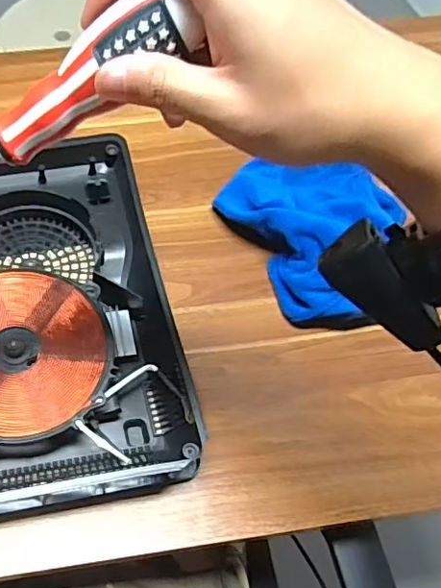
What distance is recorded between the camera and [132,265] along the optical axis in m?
0.520

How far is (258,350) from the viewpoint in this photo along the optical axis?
1.759 ft

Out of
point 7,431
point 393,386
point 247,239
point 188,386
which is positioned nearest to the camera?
point 7,431

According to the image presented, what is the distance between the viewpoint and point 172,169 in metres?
0.632

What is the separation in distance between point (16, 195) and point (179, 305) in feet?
0.617

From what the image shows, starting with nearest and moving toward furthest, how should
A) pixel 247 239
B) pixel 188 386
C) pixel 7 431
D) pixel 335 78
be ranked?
pixel 335 78, pixel 7 431, pixel 188 386, pixel 247 239

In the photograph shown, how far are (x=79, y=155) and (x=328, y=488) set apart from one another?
1.277ft

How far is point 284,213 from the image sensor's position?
0.567 metres

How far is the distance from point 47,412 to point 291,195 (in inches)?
12.49

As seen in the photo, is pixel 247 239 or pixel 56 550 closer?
pixel 56 550

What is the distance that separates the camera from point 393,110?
0.249m

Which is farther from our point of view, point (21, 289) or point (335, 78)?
point (21, 289)

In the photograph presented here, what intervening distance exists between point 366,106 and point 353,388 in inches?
13.23

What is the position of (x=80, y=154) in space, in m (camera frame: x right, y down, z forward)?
(-0.143, -0.132, 0.551)

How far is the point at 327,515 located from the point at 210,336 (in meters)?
0.190

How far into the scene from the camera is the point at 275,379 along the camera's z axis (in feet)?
1.715

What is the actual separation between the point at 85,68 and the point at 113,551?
13.53 inches

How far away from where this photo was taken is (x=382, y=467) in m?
0.504

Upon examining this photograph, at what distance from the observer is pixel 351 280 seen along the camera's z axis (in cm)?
30.0

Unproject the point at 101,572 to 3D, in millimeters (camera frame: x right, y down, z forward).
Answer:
(-120, 286, 503)

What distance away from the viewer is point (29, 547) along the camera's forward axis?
1.278 feet

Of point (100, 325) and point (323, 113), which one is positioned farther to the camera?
point (100, 325)

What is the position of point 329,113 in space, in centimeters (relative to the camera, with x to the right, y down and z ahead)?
(3.7, -6.5, 24.5)
